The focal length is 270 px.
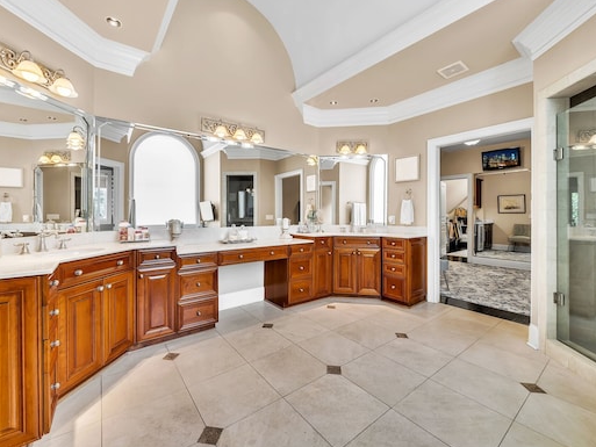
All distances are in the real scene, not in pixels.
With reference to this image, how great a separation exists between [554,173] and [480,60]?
140cm

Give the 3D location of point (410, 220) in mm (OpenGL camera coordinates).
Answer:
(1587, 60, -3833)

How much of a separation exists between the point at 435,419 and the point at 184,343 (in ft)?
6.77

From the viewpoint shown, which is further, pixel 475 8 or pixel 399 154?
pixel 399 154

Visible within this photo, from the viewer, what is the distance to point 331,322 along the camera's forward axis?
9.93 ft

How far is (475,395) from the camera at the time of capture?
1.85m

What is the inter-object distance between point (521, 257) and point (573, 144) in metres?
5.30

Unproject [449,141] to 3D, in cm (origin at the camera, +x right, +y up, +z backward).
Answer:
(194, 107, -347)

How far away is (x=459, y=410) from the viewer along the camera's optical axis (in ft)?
5.60

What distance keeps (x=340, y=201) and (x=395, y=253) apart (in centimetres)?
117

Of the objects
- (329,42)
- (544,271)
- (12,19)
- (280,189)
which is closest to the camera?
(12,19)

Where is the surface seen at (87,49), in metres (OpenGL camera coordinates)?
(-1.88, 1.56, -2.31)

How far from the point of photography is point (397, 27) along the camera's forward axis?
2566 mm

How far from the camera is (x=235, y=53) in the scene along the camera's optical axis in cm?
322

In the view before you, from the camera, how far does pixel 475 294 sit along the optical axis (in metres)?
4.10

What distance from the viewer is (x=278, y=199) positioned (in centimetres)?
376

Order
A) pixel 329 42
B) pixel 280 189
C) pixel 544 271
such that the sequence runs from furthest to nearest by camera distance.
pixel 280 189 → pixel 329 42 → pixel 544 271

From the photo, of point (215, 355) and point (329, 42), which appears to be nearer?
point (215, 355)

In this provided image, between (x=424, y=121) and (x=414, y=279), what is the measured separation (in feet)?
7.04

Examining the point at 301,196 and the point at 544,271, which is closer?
the point at 544,271

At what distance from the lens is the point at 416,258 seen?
3.58 metres

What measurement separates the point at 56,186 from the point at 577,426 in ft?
12.8

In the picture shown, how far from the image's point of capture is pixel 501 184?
7.45m
